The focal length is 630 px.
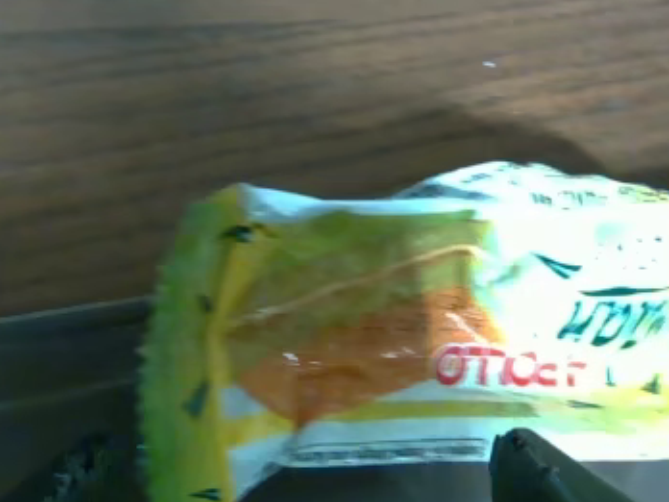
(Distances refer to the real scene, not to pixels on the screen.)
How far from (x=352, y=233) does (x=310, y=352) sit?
0.021 meters

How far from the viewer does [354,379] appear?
10.6cm

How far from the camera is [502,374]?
115 mm

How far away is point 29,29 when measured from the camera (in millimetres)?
121

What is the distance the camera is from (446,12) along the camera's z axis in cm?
14.4

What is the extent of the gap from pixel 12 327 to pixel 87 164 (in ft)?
0.111

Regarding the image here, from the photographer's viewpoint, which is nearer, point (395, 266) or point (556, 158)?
point (395, 266)

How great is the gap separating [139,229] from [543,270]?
0.075 m

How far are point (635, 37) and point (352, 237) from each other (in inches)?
4.03

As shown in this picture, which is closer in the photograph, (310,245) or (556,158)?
(310,245)

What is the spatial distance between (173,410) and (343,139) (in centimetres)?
6.6

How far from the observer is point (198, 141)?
0.125m

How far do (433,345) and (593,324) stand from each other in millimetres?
32

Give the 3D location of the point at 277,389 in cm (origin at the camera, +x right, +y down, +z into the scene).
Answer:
(-0.9, 2.2, 10.1)

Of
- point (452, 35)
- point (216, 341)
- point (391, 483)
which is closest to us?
point (216, 341)

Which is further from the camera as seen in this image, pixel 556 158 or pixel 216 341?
pixel 556 158

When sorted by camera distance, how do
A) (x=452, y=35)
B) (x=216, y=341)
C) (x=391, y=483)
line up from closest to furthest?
(x=216, y=341) → (x=391, y=483) → (x=452, y=35)

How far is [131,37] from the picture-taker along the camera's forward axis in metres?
0.126

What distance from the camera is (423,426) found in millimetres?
108

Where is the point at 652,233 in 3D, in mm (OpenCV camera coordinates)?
(57, -3, 115)

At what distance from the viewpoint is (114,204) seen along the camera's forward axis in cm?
11.9

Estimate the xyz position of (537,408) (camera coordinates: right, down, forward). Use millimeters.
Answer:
(37, 29, 116)

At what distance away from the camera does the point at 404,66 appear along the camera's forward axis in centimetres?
13.9
